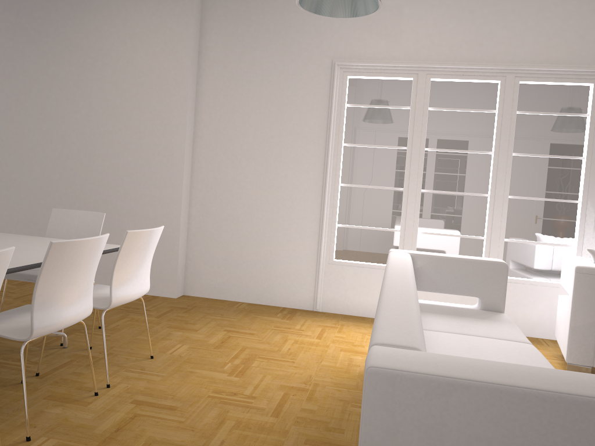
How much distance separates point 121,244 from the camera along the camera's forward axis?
9.86 feet

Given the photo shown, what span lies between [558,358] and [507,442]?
3.56 m

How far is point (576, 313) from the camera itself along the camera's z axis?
3679mm

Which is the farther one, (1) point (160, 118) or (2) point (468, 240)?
(1) point (160, 118)

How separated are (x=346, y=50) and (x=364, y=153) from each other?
1019mm

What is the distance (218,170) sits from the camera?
539 centimetres

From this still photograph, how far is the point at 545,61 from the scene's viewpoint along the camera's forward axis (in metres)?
4.73

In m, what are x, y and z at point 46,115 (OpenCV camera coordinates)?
(-2.71, -1.04, 5.56)

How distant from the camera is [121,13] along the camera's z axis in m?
5.34

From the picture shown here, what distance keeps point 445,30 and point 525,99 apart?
990mm

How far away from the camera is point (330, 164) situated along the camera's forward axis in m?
5.14

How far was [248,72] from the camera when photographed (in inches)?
208

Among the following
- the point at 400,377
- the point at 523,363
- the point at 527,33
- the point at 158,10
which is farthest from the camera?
the point at 158,10

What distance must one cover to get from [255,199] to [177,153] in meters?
0.92

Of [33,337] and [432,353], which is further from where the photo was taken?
[33,337]

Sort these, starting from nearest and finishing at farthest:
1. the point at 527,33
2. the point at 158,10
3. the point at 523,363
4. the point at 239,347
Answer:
the point at 523,363, the point at 239,347, the point at 527,33, the point at 158,10

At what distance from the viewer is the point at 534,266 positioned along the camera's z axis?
485cm

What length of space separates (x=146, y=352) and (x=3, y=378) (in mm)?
906

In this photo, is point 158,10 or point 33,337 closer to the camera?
point 33,337

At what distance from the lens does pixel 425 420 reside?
1196 mm

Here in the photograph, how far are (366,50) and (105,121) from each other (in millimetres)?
2801

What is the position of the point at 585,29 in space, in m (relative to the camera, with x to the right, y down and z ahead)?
(2.60, -1.65, 4.65)

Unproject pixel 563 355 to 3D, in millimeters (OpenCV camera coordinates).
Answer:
(1974, 1059, 3817)
